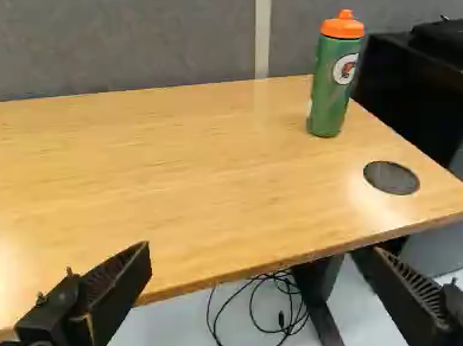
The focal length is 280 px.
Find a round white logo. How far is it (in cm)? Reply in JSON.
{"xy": [346, 64], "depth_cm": 49.0}
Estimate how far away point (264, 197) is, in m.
0.468
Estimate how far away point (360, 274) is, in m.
1.154
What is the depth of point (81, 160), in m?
0.531
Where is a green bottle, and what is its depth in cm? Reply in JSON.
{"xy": [342, 32], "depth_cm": 45.9}
